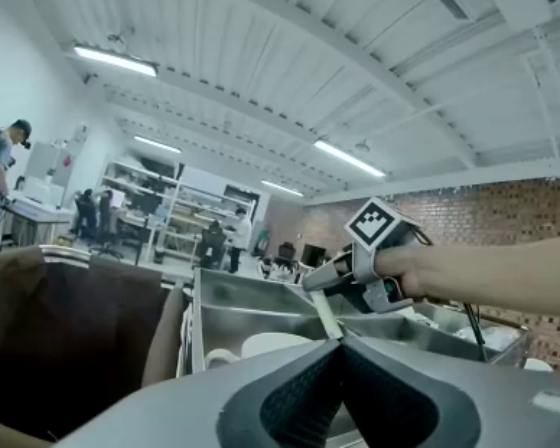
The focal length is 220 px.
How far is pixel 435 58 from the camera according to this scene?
121.3 cm

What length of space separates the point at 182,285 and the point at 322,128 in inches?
123.07

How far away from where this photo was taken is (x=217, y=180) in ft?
15.475

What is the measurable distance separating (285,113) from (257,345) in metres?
3.257

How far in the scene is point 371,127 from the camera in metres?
2.535

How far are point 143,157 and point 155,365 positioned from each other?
17.979ft

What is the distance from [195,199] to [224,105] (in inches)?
89.99

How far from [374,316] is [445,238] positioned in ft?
8.728

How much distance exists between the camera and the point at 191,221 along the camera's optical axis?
4620 millimetres

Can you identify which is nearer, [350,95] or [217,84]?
[350,95]

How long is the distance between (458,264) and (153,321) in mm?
529

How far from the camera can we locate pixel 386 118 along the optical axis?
7.368 feet

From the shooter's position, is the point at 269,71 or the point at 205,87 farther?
the point at 205,87

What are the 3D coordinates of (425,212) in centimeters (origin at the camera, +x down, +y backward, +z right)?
(-16.3, -266.2, 205.5)

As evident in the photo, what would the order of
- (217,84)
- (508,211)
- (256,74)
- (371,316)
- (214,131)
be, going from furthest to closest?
1. (214,131)
2. (217,84)
3. (256,74)
4. (508,211)
5. (371,316)

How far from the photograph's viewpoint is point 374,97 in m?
1.985

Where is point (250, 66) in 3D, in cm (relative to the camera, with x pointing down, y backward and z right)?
(-177.5, -220.0, -40.8)

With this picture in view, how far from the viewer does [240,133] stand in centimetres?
400.4

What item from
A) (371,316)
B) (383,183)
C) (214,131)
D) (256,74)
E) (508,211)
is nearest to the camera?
(371,316)

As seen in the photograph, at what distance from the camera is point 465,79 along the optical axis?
1230 millimetres

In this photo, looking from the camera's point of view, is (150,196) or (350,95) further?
(150,196)

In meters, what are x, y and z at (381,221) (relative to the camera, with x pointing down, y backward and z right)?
(-0.004, -0.275, 0.138)

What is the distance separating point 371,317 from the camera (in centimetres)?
38.5
